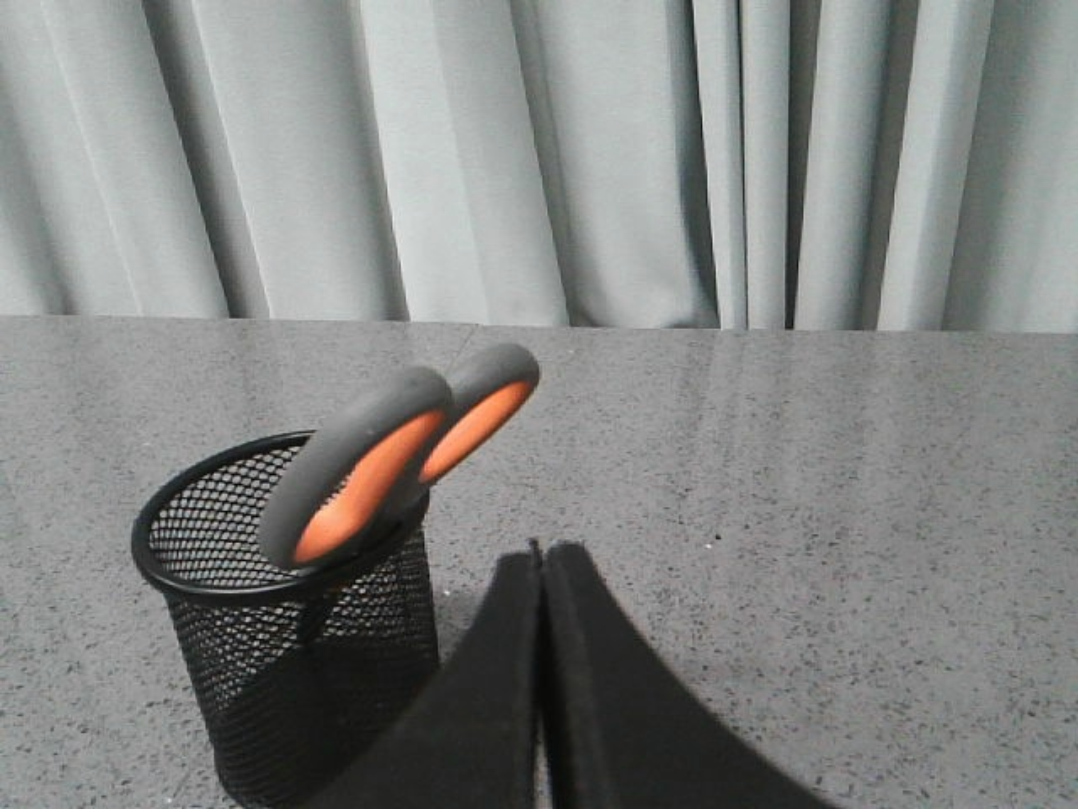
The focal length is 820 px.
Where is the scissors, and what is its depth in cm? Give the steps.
Pixel: (309, 518)
Endpoints: (267, 557), (501, 343)
Apparent size = √((501 − 267)² + (557 − 343)²) = 317 px
Real size ≈ 7.4 cm
Depth = focal length × real size / apparent size = 820 × 7.4 / 317 = 19.1 cm
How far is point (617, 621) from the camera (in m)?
0.090
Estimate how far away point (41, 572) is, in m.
0.380
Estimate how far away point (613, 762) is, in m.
0.065
